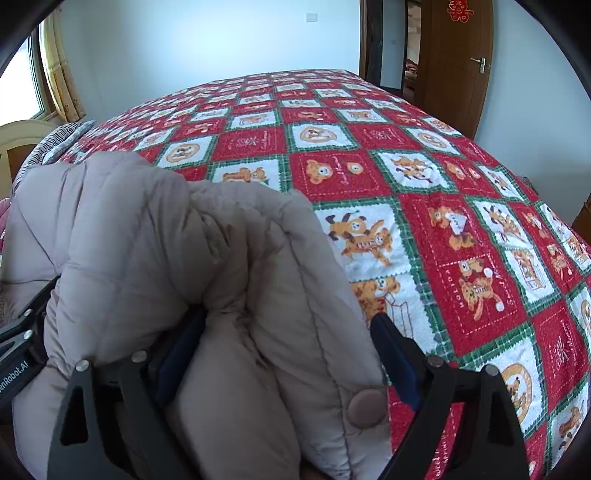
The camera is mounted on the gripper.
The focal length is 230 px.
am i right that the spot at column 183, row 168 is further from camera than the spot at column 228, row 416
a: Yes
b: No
a
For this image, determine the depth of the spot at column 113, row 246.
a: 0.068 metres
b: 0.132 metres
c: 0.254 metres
a
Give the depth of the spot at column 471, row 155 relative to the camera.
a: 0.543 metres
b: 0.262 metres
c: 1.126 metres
b
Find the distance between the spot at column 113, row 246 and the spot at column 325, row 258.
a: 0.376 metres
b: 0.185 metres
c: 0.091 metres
c
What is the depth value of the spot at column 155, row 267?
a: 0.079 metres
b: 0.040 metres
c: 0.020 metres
a
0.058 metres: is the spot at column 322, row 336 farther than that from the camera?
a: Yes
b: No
a
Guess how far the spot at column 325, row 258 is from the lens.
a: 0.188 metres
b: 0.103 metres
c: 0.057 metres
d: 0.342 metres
b
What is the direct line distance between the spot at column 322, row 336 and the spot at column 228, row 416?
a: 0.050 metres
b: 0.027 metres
a
